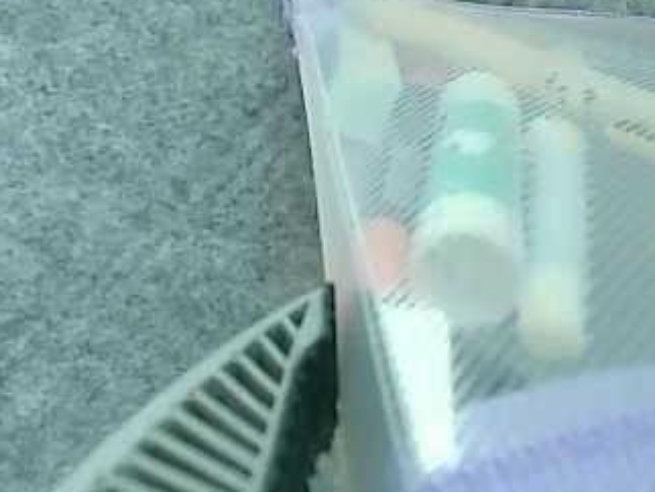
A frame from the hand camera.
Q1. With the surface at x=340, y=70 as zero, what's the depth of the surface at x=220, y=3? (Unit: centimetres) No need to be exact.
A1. 6

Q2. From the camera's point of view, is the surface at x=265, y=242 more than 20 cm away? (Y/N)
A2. Y

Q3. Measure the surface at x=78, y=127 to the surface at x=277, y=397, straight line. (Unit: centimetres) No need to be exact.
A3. 16

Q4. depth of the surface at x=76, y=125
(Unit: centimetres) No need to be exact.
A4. 25

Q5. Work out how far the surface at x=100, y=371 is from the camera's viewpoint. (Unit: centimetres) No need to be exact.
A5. 26

